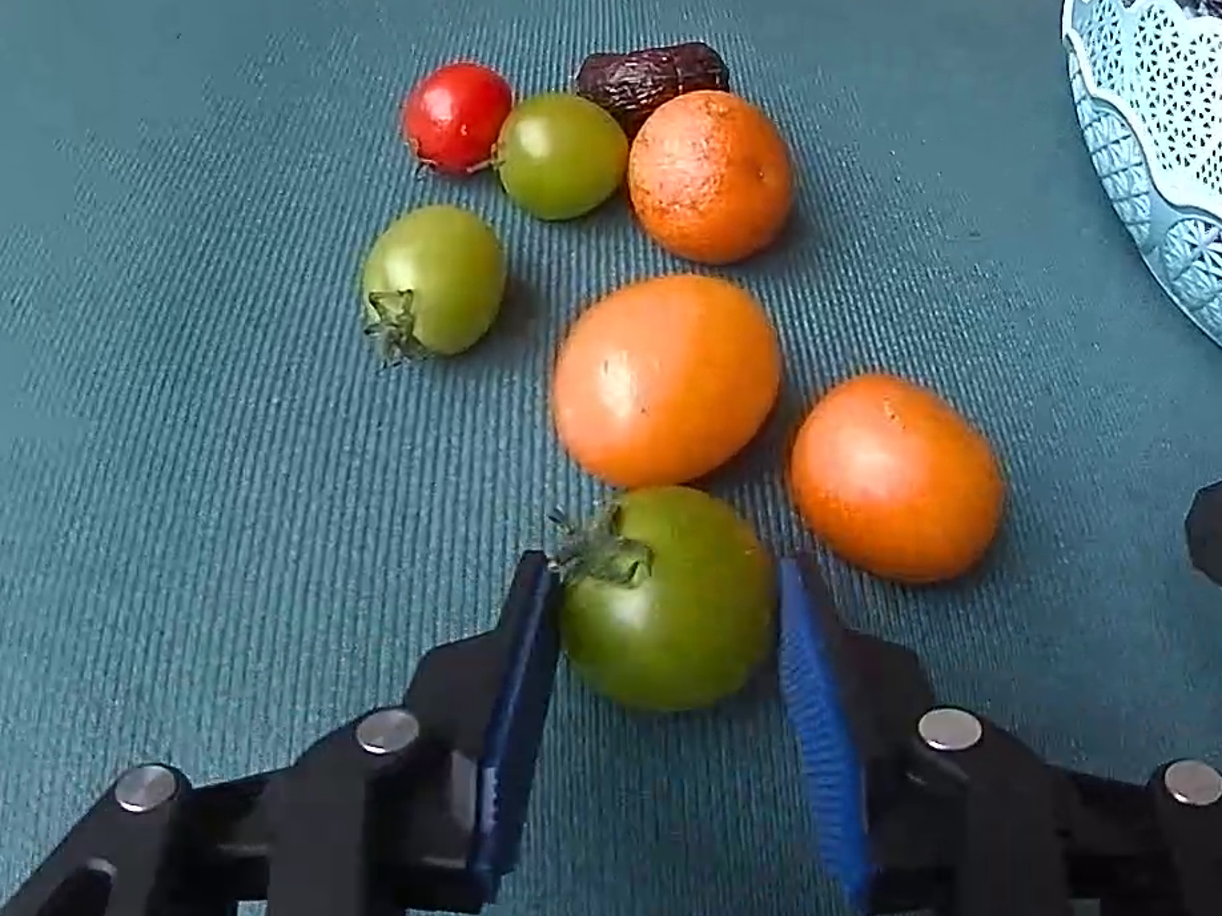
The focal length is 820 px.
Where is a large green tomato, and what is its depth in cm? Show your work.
Position in the image: (667, 597)
Opposite edges: (669, 486), (669, 712)
Size in pixels = 712 - 486 = 226 px
True size ≈ 3.4 cm
Depth = focal length × true size / size in pixels = 820 × 3.4 / 226 = 12.3 cm
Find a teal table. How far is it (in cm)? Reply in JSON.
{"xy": [3, 498], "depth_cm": 11.8}
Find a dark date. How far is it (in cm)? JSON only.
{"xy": [651, 75], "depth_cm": 19.3}
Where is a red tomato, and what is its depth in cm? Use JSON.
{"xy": [459, 113], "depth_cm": 18.2}
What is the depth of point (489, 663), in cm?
9.2
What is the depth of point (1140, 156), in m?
0.191
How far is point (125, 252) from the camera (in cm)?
15.8
